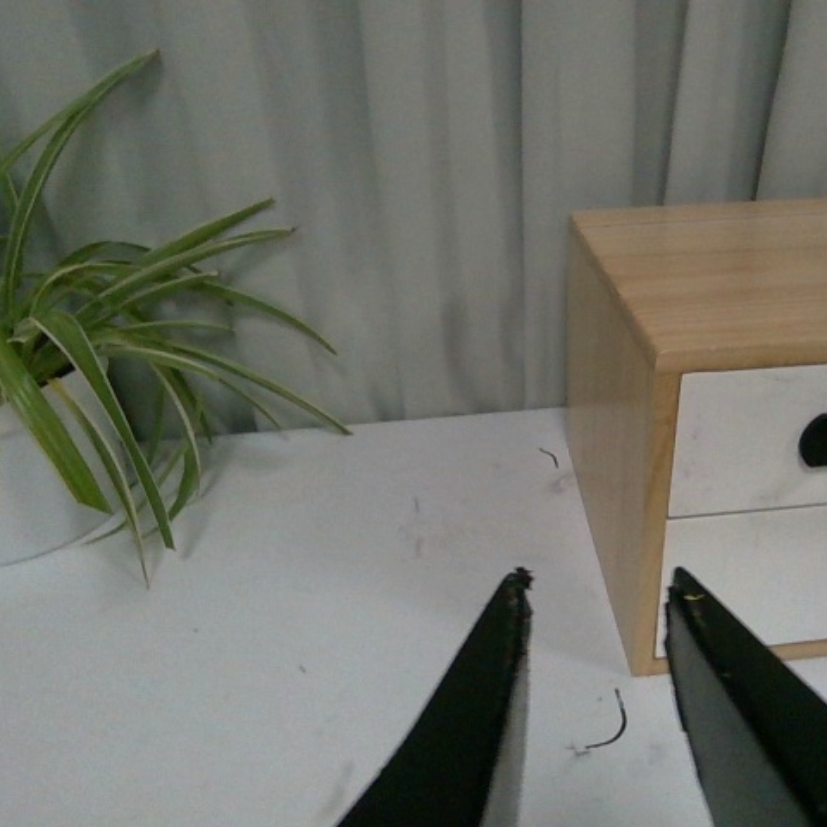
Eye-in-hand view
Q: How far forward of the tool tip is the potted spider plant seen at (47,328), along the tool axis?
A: 31.3 cm
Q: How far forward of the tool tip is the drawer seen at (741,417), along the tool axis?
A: 19.4 cm
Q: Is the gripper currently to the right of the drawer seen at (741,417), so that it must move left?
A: no
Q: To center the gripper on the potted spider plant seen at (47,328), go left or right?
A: left
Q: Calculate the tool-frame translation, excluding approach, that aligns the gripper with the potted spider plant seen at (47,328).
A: 29.5 cm left / 8.8 cm down
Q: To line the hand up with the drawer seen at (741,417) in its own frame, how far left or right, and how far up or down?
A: 9.4 cm right / 8.4 cm down
